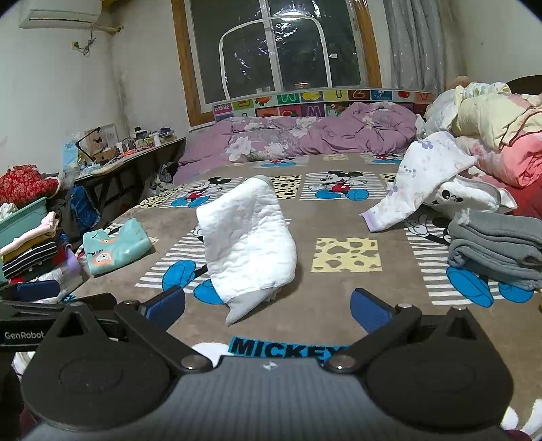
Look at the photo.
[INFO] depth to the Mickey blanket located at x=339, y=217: 67 centimeters
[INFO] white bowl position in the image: not in this picture
